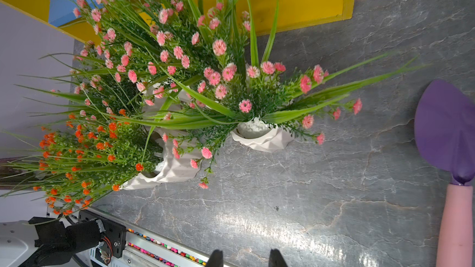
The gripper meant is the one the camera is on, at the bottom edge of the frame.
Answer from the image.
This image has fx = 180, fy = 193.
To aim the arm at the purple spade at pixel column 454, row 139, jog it 8.4 in to the right and 0.7 in up.
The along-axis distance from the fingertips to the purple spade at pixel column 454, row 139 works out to 4.5 in.
